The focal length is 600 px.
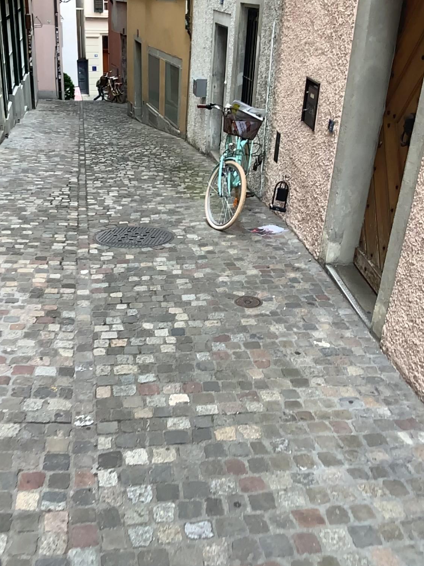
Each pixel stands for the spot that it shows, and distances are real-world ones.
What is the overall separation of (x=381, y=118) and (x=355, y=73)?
1.13ft

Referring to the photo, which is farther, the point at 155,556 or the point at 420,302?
the point at 420,302

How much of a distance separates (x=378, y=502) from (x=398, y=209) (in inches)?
60.8

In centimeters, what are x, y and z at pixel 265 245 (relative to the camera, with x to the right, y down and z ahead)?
(44, -30, 494)

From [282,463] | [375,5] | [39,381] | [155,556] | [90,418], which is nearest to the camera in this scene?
[155,556]

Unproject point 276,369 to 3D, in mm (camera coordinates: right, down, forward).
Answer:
(338, 455, 3155)

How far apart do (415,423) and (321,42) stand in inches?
113

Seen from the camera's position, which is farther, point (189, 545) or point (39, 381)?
point (39, 381)

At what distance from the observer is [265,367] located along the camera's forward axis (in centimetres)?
318

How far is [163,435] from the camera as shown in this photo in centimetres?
258

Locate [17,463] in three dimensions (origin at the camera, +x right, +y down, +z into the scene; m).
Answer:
(-0.76, 0.71, 2.33)

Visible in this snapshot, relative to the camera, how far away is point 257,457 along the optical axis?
8.04ft

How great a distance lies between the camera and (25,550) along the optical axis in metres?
1.94

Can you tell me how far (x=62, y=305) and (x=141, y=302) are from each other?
504 millimetres

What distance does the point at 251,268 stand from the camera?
4485 mm

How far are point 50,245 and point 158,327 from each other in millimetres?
1655

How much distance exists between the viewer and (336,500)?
2233 millimetres

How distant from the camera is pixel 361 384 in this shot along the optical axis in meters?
3.04

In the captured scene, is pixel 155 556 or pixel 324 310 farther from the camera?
pixel 324 310

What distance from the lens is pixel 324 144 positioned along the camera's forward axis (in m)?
4.44

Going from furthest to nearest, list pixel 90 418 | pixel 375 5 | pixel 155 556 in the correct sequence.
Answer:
pixel 375 5 → pixel 90 418 → pixel 155 556

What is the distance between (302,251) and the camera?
15.8ft

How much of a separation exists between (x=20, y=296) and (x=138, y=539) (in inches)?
87.4
